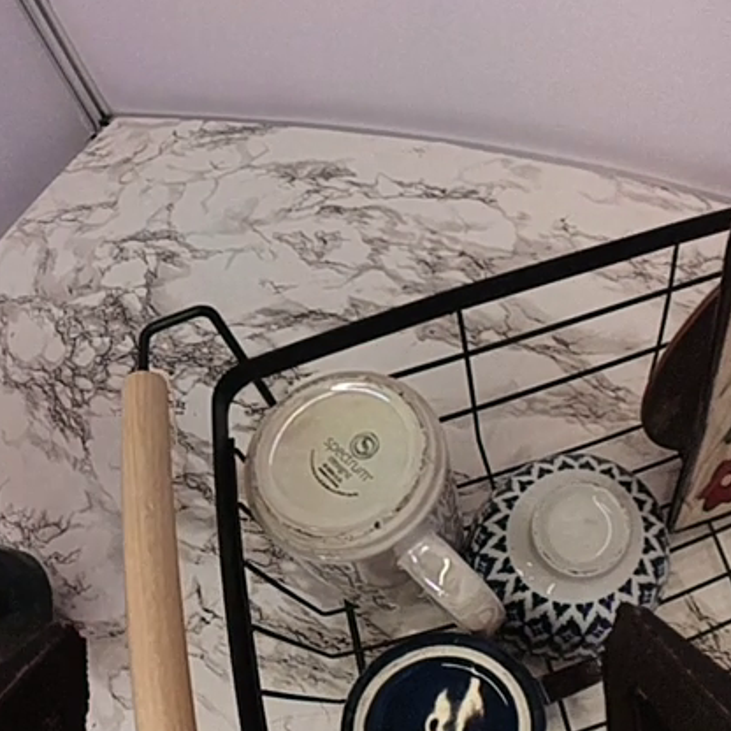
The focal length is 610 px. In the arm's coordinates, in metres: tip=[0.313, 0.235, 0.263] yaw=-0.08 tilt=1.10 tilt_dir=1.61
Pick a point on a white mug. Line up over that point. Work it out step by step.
White mug: at (347, 475)
Where the gripper would land: (427, 705)
Error right in the image ≈ -0.023 m
Error up in the image ≈ 0.091 m
Image right, in the arm's axes = (cos(yaw), sin(yaw)) = (cos(-0.08), sin(-0.08)) = (0.997, -0.080)
Image up, in the arm's axes = (-sin(yaw), cos(yaw)) = (0.080, 0.997)
Move = error right × image right + error up × image up = -0.023 × (0.997, -0.080) + 0.091 × (0.080, 0.997) = (-0.016, 0.093) m
New position = tip + move = (0.313, 0.235) + (-0.016, 0.093) = (0.297, 0.328) m
Length of the move = √((-0.016)² + 0.093²) = 0.094 m
Lined up already (within 0.02 m)? 0.094 ≥ 0.02, so no
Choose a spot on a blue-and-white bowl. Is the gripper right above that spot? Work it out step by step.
Blue-and-white bowl: at (570, 543)
Where the gripper would land: (427, 705)
Error right in the image ≈ 0.070 m
Error up in the image ≈ 0.069 m
Image right, in the arm's axes = (cos(yaw), sin(yaw)) = (cos(-0.08), sin(-0.08)) = (0.997, -0.080)
Image up, in the arm's axes = (-sin(yaw), cos(yaw)) = (0.080, 0.997)
Move = error right × image right + error up × image up = 0.070 × (0.997, -0.080) + 0.069 × (0.080, 0.997) = (0.075, 0.063) m
New position = tip + move = (0.313, 0.235) + (0.075, 0.063) = (0.388, 0.298) m
Length of the move = √(0.075² + 0.063²) = 0.098 m
Lined up (within 0.02 m)? 0.098 ≥ 0.02, so no
